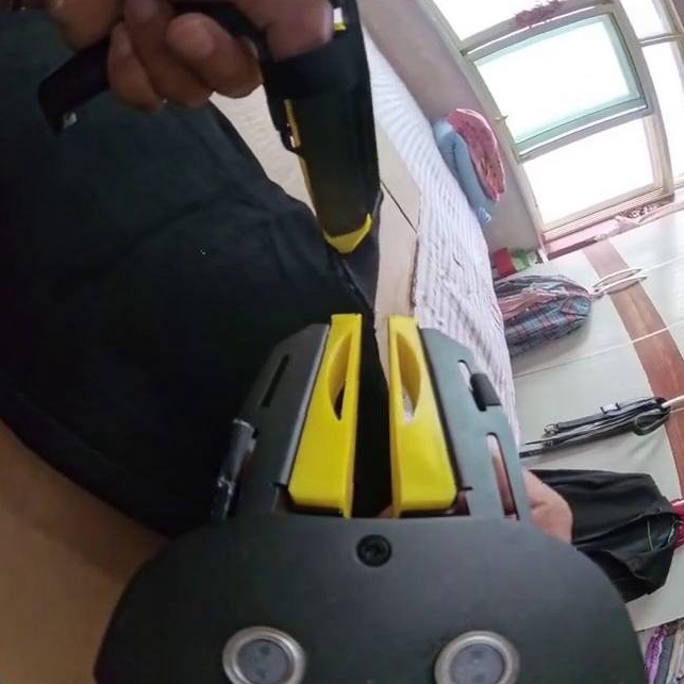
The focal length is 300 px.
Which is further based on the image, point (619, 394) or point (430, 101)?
point (430, 101)

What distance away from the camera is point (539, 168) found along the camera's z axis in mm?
2298

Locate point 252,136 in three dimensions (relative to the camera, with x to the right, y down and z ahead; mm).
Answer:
(-122, -260, 321)

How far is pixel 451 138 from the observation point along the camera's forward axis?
1.642 m

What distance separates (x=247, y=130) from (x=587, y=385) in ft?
7.454

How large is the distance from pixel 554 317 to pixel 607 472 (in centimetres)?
120.5

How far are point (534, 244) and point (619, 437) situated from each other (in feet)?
7.409

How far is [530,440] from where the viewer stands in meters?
1.680

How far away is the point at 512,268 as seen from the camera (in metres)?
2.661

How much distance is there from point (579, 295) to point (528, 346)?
588 mm

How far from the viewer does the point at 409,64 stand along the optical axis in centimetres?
171.2

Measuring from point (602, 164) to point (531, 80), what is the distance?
1.189m

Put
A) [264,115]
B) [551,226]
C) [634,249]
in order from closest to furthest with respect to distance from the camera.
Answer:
[264,115], [634,249], [551,226]

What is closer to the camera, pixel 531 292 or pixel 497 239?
pixel 531 292

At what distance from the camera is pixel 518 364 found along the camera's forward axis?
2.087 meters

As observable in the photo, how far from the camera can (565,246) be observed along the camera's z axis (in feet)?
8.310

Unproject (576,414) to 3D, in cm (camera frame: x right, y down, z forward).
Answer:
(151.2, 50.9, 154.7)

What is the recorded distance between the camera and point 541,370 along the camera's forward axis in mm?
1925

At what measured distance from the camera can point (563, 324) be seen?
182.3 cm

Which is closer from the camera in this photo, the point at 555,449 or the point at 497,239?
the point at 555,449

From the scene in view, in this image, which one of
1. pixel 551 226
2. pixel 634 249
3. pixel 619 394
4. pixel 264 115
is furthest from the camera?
pixel 551 226

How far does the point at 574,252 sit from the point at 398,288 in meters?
2.912

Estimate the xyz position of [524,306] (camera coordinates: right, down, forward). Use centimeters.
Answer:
(143.0, -25.9, 204.3)
